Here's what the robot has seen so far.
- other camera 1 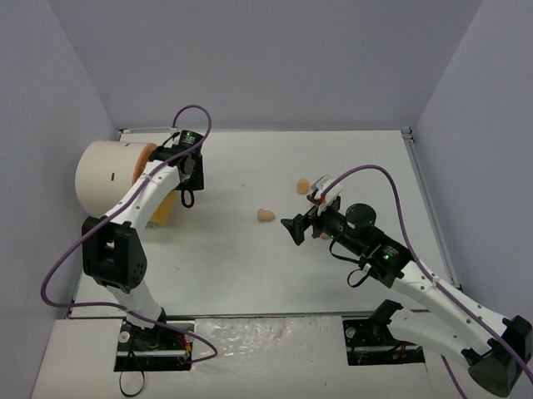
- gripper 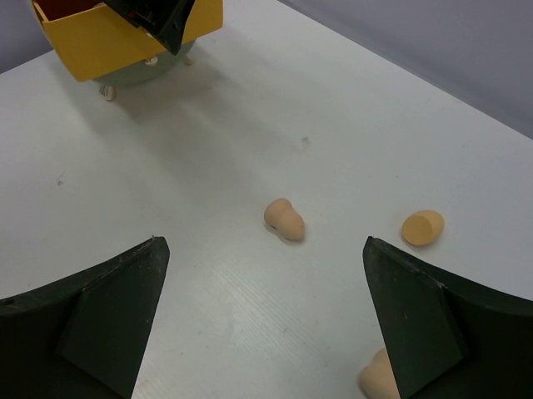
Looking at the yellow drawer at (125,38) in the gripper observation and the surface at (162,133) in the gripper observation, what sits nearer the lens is the yellow drawer at (125,38) in the gripper observation.
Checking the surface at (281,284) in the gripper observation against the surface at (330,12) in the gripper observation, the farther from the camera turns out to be the surface at (330,12) in the gripper observation.
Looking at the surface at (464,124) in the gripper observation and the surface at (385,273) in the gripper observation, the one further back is the surface at (464,124) in the gripper observation.
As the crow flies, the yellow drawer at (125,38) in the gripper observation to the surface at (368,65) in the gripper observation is 0.407 meters.
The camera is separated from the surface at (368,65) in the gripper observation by 0.589 meters.
